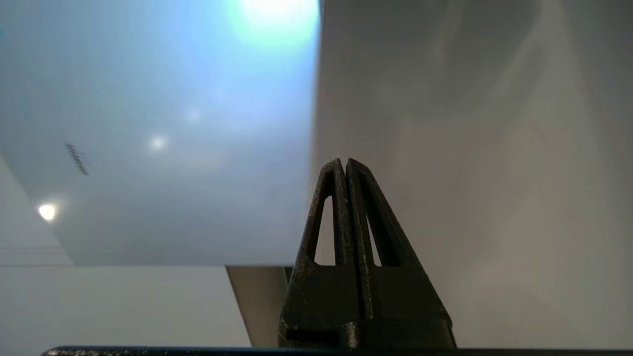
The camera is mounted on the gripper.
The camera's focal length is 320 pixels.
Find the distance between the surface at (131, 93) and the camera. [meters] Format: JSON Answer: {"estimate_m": 0.550}
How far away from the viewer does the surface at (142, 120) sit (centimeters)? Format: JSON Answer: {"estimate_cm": 57.6}
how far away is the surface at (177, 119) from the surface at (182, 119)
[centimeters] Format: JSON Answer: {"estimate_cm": 0.9}
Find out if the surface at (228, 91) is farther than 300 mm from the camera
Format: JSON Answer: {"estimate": true}
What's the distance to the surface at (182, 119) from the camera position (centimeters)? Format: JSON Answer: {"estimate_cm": 56.8}
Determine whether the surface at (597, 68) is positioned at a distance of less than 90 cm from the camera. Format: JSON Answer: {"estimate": true}
